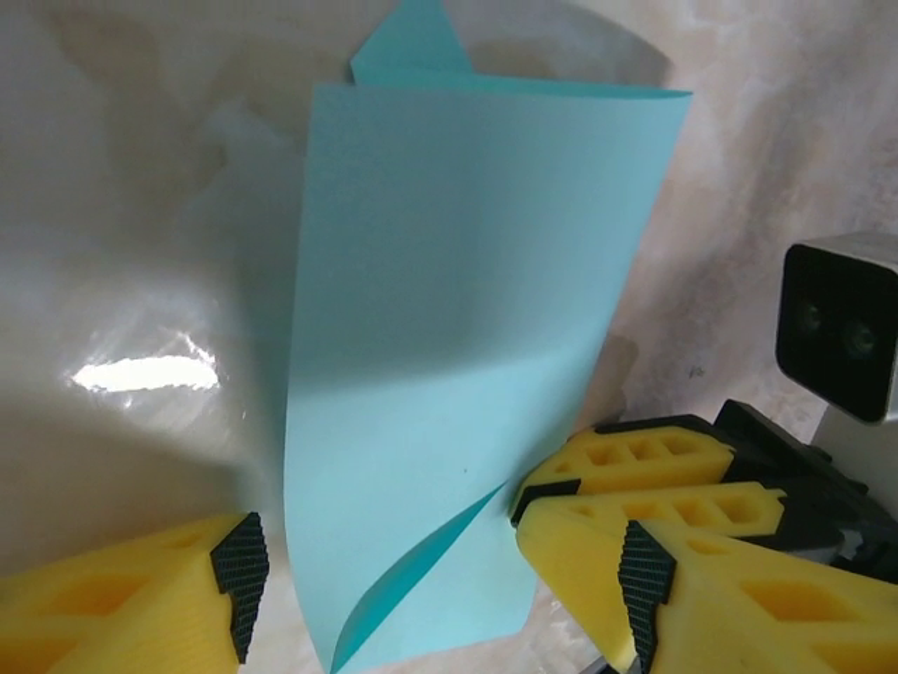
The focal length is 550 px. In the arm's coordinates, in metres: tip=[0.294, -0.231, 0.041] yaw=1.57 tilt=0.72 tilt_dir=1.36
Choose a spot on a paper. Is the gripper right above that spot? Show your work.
Paper: at (449, 351)
Going straight down, the gripper lands at: (363, 462)
Offset right in the picture ≈ 0.020 m
Offset up in the picture ≈ 0.019 m
Picture right, in the arm's axes = (cos(yaw), sin(yaw)) = (cos(1.57), sin(1.57)) = (0.001, 1.000)
Picture up, in the arm's axes = (-sin(yaw), cos(yaw)) = (-1.000, 0.001)
Move = offset right × picture right + offset up × picture up = 0.020 × (0.001, 1.000) + 0.019 × (-1.000, 0.001) = (-0.019, 0.020) m
New position = tip + move = (0.294, -0.231) + (-0.019, 0.020) = (0.275, -0.211) m
Distance to move = √((-0.019)² + 0.020²) = 0.028 m
Lined up (within 0.02 m)? 0.028 ≥ 0.02, so no
